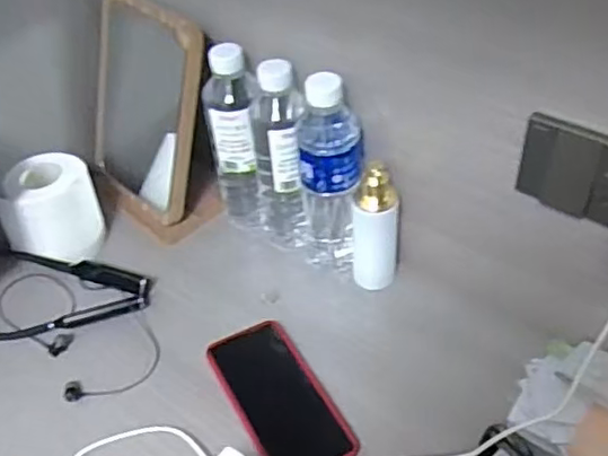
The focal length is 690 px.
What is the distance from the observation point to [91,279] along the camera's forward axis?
2.466ft

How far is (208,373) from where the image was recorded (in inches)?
25.72

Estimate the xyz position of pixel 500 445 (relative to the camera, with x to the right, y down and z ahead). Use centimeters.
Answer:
(16.1, 17.8, 56.2)

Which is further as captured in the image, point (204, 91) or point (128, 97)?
point (128, 97)

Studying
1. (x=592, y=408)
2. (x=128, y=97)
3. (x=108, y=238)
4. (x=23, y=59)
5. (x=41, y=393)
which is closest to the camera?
(x=592, y=408)

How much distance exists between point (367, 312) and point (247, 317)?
12.3 cm

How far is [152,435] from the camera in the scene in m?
0.611

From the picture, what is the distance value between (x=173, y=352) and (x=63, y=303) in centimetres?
14.5

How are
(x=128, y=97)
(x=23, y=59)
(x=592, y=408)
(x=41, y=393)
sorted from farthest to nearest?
(x=128, y=97)
(x=23, y=59)
(x=41, y=393)
(x=592, y=408)

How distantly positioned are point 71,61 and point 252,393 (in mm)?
415

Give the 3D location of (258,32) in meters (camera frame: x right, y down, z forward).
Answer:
(-0.045, -0.194, 0.681)

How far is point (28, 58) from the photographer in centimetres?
72.2

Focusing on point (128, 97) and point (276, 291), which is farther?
point (128, 97)

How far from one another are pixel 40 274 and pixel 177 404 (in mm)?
245

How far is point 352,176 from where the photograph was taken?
650mm

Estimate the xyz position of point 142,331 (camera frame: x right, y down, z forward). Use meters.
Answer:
(-0.164, 0.105, 0.696)

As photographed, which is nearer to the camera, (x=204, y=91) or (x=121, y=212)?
(x=204, y=91)

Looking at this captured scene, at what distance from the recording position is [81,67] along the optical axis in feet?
2.544

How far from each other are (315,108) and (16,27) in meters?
0.334

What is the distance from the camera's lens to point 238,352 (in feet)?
2.214

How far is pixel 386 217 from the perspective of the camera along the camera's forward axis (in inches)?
26.19

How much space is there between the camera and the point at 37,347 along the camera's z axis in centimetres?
68.3

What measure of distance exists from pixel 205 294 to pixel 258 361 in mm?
95
